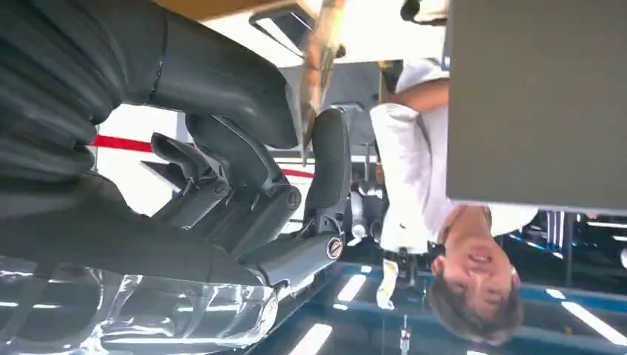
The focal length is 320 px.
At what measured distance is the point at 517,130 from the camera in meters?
0.252

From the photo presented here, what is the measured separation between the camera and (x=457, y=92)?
11.04 inches

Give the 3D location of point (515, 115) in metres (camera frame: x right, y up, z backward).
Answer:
(0.164, 0.053, -0.258)

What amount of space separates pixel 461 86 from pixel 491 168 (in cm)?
8.3

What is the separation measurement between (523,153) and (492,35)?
127 millimetres

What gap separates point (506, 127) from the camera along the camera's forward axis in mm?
255

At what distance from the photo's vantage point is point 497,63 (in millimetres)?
282

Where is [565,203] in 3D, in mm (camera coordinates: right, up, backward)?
(175, -17, -221)

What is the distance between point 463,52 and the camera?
297 millimetres

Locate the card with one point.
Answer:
(319, 52)

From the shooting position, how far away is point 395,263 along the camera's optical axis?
78.26 inches

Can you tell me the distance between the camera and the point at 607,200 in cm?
21.5

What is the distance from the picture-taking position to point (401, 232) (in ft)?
6.548

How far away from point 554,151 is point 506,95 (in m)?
0.061

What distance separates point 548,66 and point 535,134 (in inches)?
2.76
